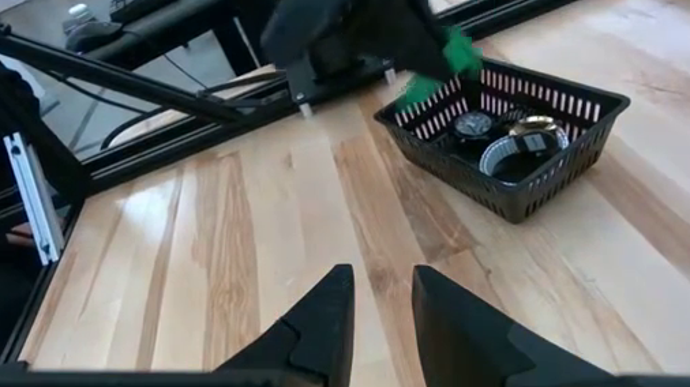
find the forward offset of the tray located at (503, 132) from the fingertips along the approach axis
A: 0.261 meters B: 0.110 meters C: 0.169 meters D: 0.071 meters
A
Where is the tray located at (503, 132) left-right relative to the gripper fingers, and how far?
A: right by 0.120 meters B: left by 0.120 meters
A
